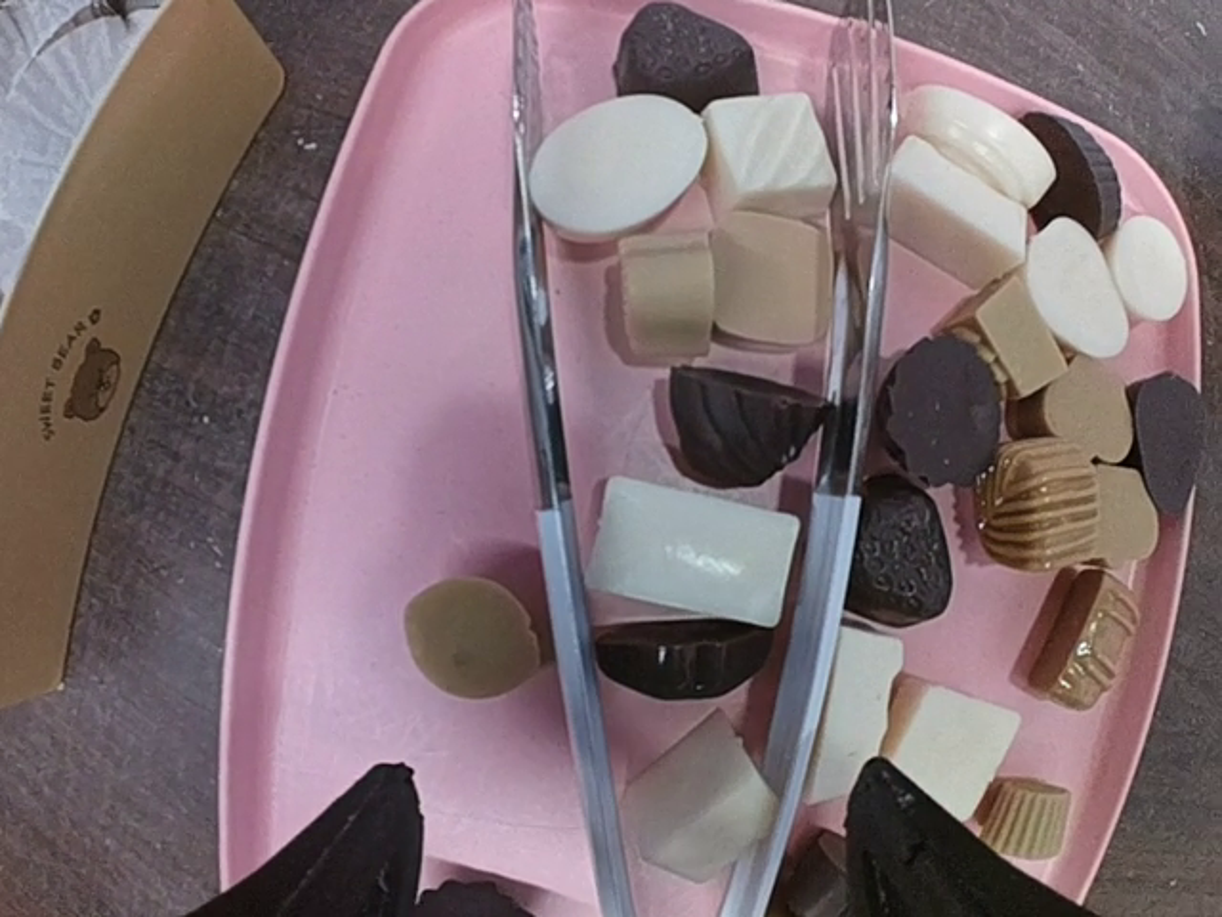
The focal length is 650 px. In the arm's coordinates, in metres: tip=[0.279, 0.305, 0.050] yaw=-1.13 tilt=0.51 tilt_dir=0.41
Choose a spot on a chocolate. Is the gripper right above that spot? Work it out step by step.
Chocolate: pixel (680, 56)
Where the gripper would land: (628, 731)
Offset right in the image ≈ 0.014 m
Offset up in the image ≈ 0.140 m
Image right, in the arm's axes = (cos(yaw), sin(yaw)) = (cos(-1.13), sin(-1.13)) = (0.427, -0.904)
Image up, in the arm's axes = (-sin(yaw), cos(yaw)) = (0.904, 0.427)
Move = offset right * image right + offset up * image up = 0.014 * (0.427, -0.904) + 0.140 * (0.904, 0.427) = (0.133, 0.047) m
New position = tip + move = (0.279, 0.305) + (0.133, 0.047) = (0.412, 0.352) m
Length of the move = sqrt(0.133^2 + 0.047^2) = 0.141 m
Lined up (within 0.02 m)? 0.141 >= 0.02, so no
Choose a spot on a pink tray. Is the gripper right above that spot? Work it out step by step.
Pink tray: pixel (392, 478)
Where the gripper would land: (628, 731)
Offset right in the image ≈ -0.048 m
Offset up in the image ≈ 0.053 m
Image right, in the arm's axes = (cos(yaw), sin(yaw)) = (cos(-1.13), sin(-1.13)) = (0.427, -0.904)
Image up, in the arm's axes = (-sin(yaw), cos(yaw)) = (0.904, 0.427)
Move = offset right * image right + offset up * image up = -0.048 * (0.427, -0.904) + 0.053 * (0.904, 0.427) = (0.027, 0.066) m
New position = tip + move = (0.279, 0.305) + (0.027, 0.066) = (0.306, 0.371) m
Length of the move = sqrt(0.027^2 + 0.066^2) = 0.071 m
Lined up (within 0.02 m)? 0.071 >= 0.02, so no
